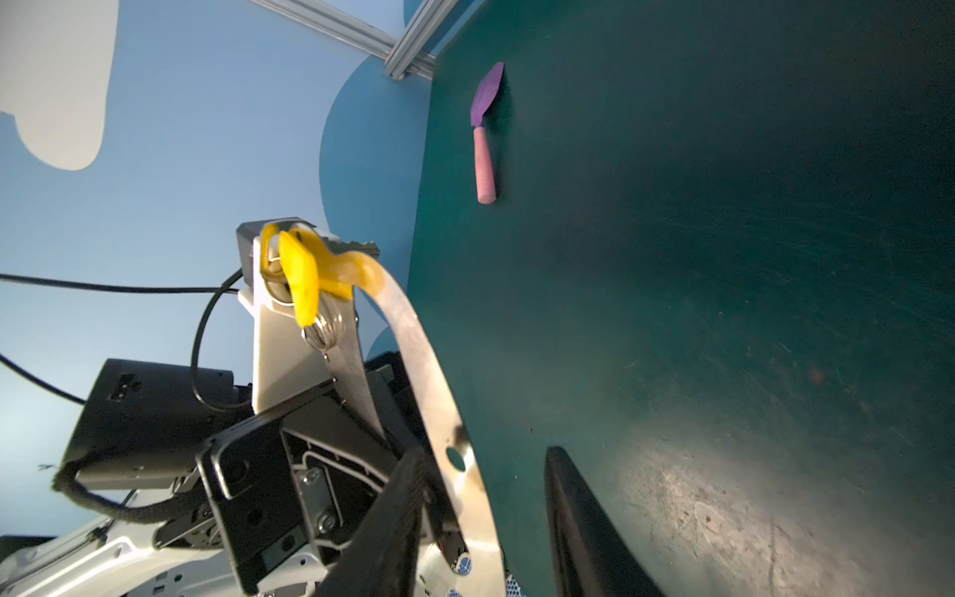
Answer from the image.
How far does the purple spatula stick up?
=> 0.026 meters
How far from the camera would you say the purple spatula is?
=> 0.487 meters
